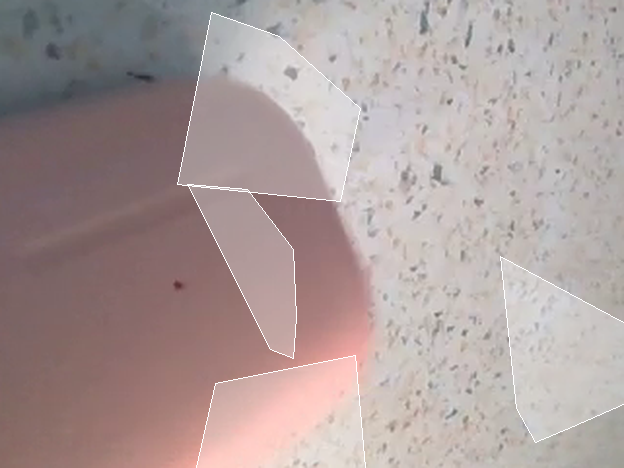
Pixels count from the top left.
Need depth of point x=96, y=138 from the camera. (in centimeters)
7.8 cm
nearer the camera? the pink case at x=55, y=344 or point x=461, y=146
The pink case at x=55, y=344
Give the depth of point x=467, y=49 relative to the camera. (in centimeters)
15.0 cm
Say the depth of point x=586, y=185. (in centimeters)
21.5 cm
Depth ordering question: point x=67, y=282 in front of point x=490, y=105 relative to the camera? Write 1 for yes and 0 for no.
1
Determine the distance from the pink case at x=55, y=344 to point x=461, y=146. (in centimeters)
10.8 cm
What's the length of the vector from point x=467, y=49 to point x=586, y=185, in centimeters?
8.4 cm
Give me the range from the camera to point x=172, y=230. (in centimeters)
7.8 cm
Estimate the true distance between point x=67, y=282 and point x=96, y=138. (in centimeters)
1.6 cm
